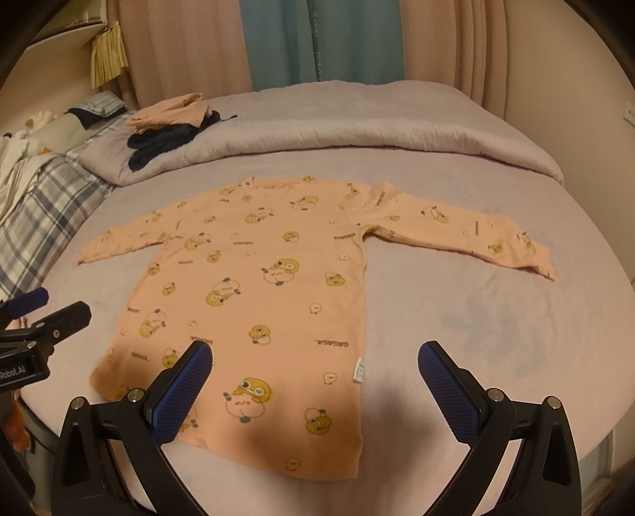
[INFO] small white tag in frame: YES.
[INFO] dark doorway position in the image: No dark doorway in view.
